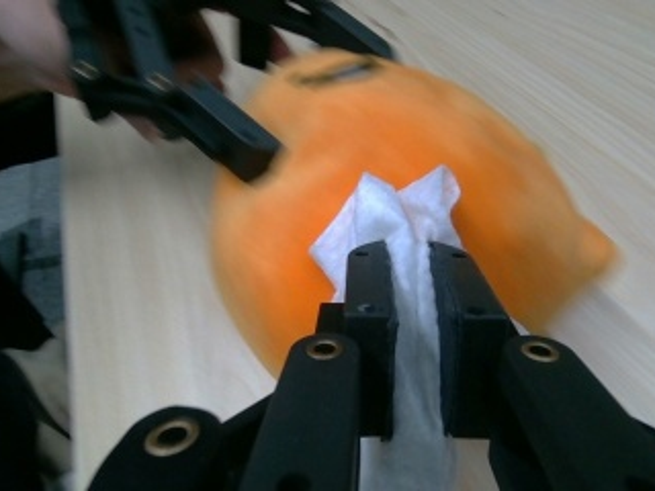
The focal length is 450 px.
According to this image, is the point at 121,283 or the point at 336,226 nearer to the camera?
the point at 336,226

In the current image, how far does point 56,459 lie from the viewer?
10.90 inches

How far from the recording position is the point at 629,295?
17.7cm

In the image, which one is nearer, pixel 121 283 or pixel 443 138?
pixel 443 138

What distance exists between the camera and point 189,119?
15.5 cm

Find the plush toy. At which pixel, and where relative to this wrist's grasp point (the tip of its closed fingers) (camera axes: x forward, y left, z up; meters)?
(359,131), offset (0.020, 0.008, 0.040)

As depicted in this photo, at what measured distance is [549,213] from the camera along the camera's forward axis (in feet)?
0.405

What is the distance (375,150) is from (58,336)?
1.182 ft

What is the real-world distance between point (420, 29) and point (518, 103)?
122mm

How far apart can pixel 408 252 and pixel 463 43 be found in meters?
0.282

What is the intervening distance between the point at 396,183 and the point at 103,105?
0.106 metres

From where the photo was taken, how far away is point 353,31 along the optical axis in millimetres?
175

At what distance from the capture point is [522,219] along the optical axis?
0.114 meters

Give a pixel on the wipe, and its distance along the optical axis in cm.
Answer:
(389, 219), 10.0 cm

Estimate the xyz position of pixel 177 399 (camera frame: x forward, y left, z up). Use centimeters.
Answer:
(19.4, 6.4, -6.6)

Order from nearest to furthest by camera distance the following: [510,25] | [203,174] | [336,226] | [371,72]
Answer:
[336,226]
[371,72]
[203,174]
[510,25]

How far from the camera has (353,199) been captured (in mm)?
114

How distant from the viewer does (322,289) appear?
10.7 cm

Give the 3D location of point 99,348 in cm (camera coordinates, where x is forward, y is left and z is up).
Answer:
(22.0, 10.8, -4.9)
